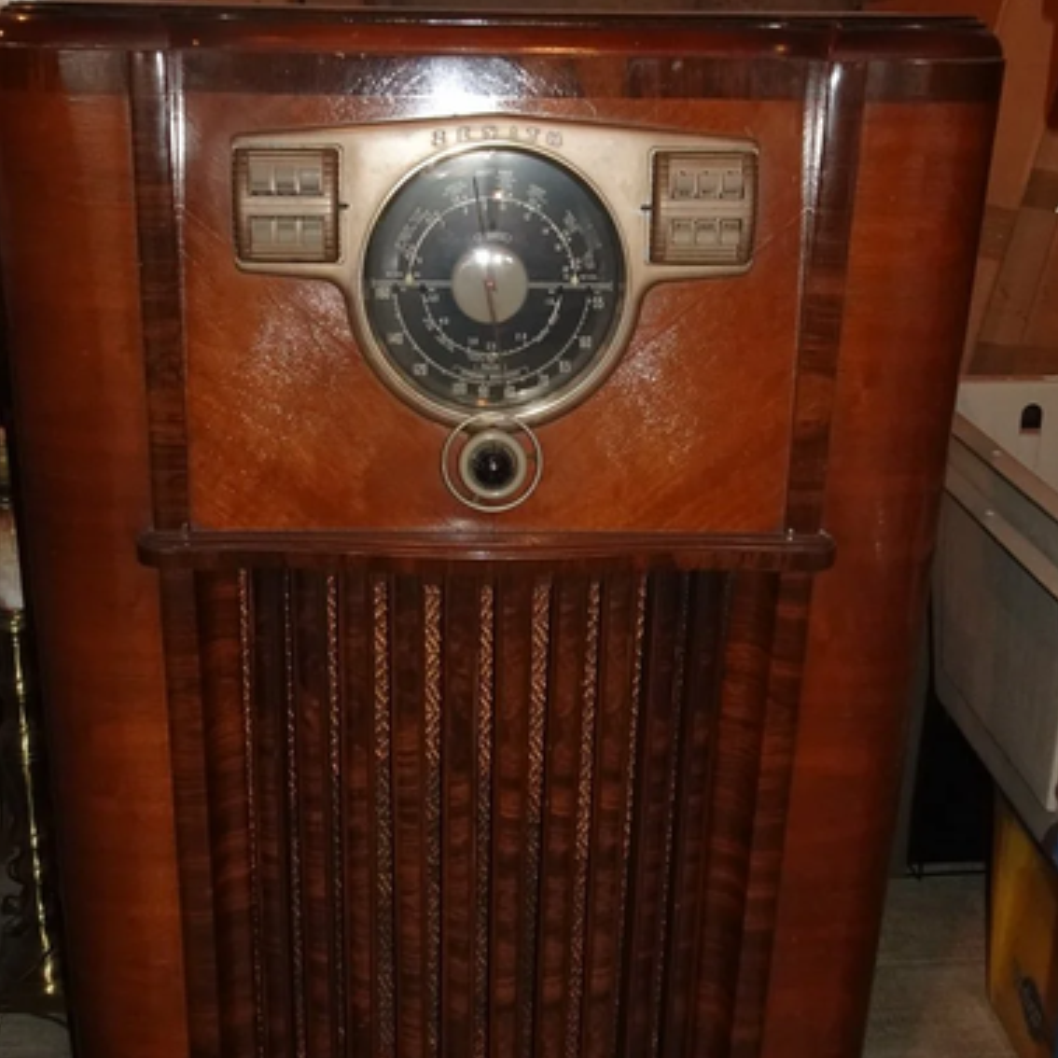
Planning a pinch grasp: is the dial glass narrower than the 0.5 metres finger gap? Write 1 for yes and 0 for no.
1
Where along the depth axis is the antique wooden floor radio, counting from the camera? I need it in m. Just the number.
1.80
